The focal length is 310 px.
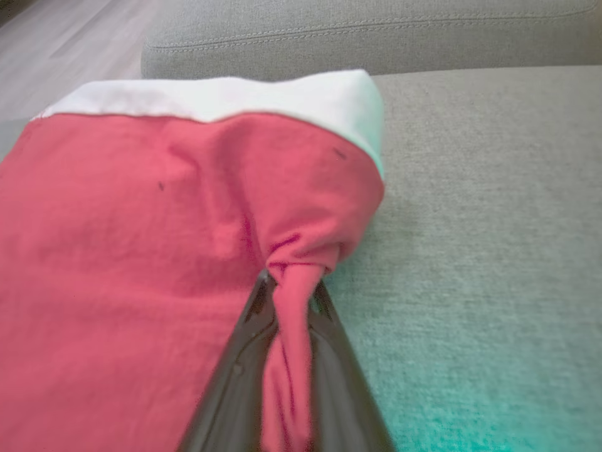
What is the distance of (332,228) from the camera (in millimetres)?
84

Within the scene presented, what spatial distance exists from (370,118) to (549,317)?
79 millimetres

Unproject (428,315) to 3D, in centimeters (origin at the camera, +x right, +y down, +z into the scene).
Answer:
(3.9, 2.7, 9.4)

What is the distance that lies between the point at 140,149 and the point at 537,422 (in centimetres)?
14.6

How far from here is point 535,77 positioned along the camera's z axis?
184mm

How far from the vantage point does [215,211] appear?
0.098 m

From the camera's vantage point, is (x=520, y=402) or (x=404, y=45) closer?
(x=520, y=402)

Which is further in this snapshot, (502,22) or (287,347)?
(502,22)

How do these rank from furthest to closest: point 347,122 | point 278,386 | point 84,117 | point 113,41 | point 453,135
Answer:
point 113,41 → point 453,135 → point 84,117 → point 347,122 → point 278,386

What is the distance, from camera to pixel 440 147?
144 mm

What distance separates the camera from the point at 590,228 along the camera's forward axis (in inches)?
4.30

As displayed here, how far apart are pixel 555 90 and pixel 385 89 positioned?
0.088 m

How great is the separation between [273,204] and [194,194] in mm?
31

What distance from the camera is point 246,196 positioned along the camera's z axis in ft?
0.314

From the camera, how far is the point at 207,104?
110 millimetres

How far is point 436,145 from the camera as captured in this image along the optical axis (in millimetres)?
145

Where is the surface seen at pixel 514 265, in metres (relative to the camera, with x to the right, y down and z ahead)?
(0.069, 0.013, 0.102)

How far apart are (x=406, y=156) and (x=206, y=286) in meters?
0.103

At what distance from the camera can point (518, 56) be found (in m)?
0.332

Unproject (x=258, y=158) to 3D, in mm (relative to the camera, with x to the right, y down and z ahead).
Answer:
(-13, -20, 94)

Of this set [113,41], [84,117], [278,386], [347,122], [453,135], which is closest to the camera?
[278,386]

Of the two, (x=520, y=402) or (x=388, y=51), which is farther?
(x=388, y=51)

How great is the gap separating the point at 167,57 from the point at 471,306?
422mm
